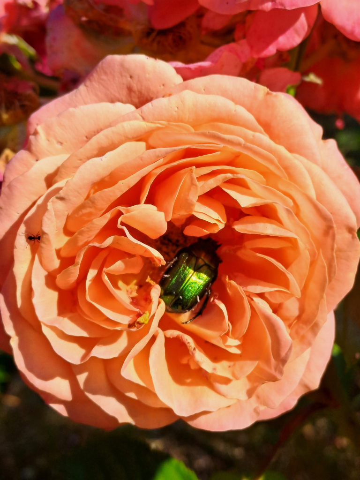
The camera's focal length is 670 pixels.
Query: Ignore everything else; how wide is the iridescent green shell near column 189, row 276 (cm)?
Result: 1.0
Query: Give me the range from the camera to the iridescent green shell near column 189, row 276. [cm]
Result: 14.5
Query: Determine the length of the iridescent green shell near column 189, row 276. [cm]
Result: 1.8
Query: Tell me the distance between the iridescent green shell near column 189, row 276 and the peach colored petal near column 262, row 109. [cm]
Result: 4.0
